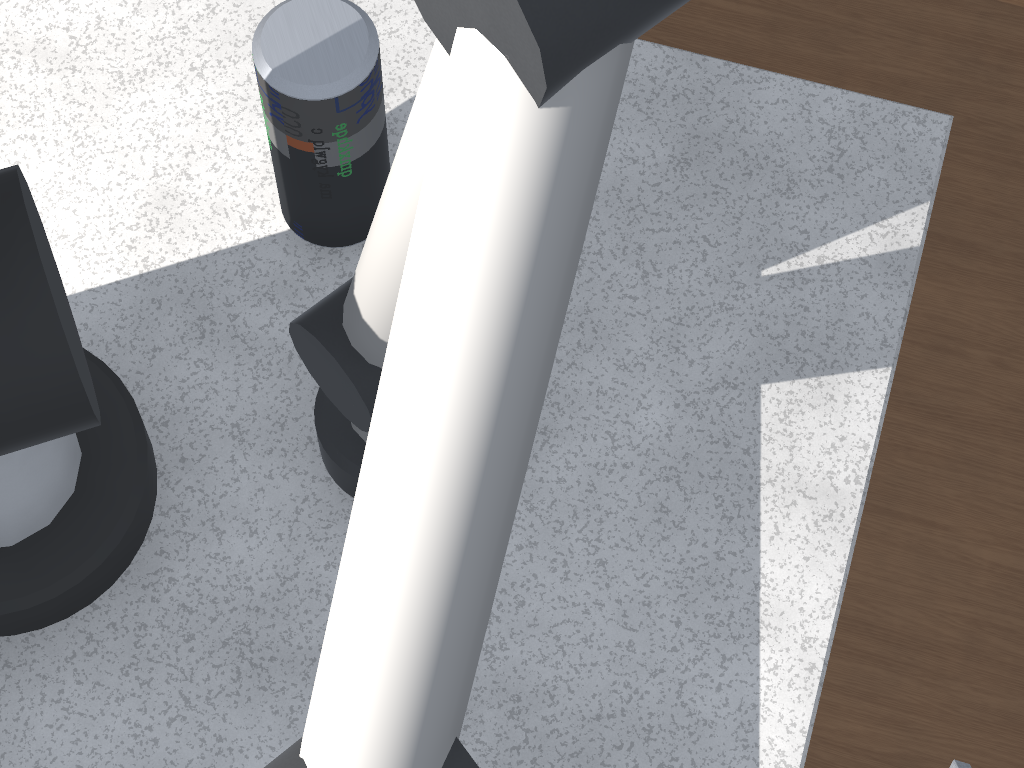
**Next, the distance between the can near column 324, row 117 and the surface at column 389, row 454.
(A) 36.2cm (B) 69.8cm**
(A) 36.2cm

**Which one is closer up, the can near column 324, row 117 or the surface at column 982, row 64?
(A) the can near column 324, row 117 (B) the surface at column 982, row 64**
(A) the can near column 324, row 117

**For this image, is the surface at column 311, row 113 less than 40cm away from the camera?
(A) No (B) Yes**
(A) No

**What is the depth value of the surface at column 179, row 214?
(A) 64.4cm (B) 94.3cm**
(B) 94.3cm

**How far away from the viewer does the surface at column 253, row 99 sit?
(A) 49.8cm (B) 97.1cm**
(B) 97.1cm

**Quick one: the surface at column 319, row 122 nearer the lens than the surface at column 536, row 186?
(A) Yes (B) No**
(B) No

**From this vantage point, how far off is the surface at column 389, row 454?
(A) 27.1cm (B) 49.5cm**
(B) 49.5cm

